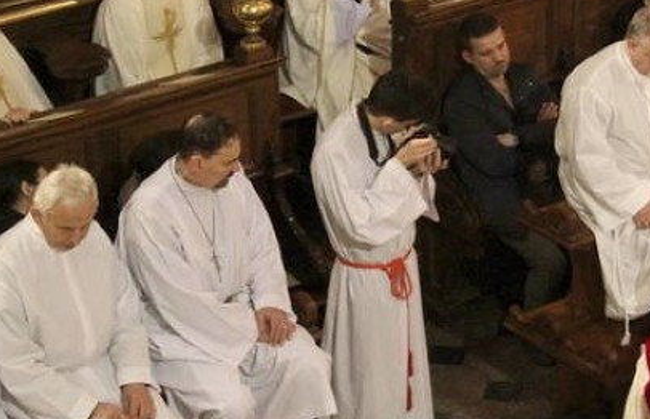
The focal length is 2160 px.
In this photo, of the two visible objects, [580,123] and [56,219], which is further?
[580,123]

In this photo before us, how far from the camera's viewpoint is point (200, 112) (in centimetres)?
789

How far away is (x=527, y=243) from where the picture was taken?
835 centimetres

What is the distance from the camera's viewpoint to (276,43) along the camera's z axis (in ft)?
31.1

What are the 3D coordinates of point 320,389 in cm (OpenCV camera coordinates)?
(-1, 60, 715)

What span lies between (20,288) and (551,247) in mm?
2504

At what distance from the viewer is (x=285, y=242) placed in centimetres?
860

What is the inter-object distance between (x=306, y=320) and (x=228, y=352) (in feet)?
1.77

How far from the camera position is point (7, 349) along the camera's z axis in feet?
21.9

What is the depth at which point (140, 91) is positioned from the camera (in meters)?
7.75

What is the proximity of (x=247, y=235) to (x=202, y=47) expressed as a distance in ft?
6.70

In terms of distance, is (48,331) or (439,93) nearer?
(48,331)

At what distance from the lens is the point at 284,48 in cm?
936

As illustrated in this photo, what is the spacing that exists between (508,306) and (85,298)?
8.52 feet

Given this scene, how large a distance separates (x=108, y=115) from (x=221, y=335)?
100cm

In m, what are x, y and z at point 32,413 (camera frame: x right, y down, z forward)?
(-0.90, 0.63, 6.67)

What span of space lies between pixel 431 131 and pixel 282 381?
114 cm

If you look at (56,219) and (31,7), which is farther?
(31,7)

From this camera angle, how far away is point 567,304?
321 inches

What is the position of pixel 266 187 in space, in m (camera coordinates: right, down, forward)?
(-0.22, -0.08, 8.33)

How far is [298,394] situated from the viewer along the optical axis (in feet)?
23.3
